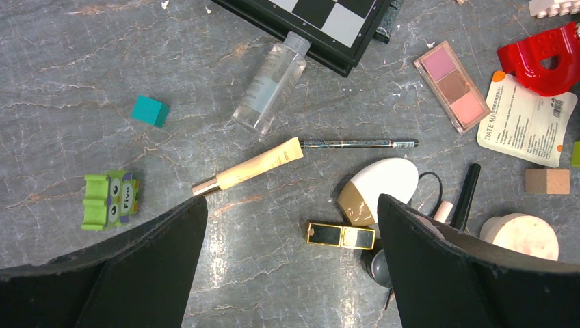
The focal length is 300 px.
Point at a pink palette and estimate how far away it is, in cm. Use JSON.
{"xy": [442, 70], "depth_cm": 35.4}
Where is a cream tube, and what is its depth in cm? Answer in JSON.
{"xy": [286, 153], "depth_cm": 32.4}
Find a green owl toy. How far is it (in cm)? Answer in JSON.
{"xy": [109, 201], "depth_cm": 26.0}
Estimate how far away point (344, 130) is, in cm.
34.7
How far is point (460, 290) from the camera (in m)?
0.074
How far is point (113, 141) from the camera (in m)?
0.318
